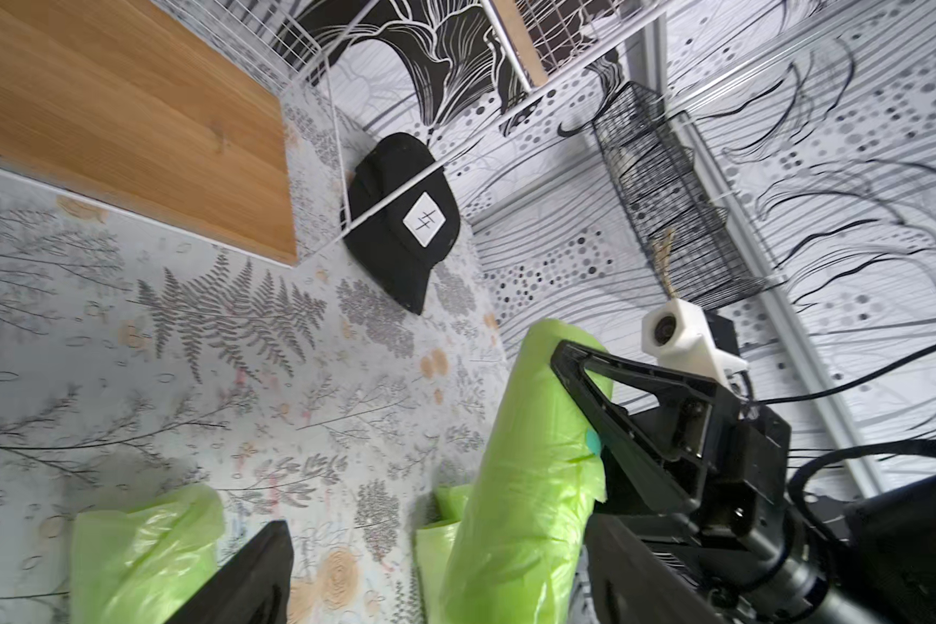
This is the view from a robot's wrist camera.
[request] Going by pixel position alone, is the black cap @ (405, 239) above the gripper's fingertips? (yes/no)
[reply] yes
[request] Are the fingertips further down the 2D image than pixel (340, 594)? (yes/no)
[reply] no
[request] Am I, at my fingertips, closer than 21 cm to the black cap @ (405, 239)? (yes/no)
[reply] no
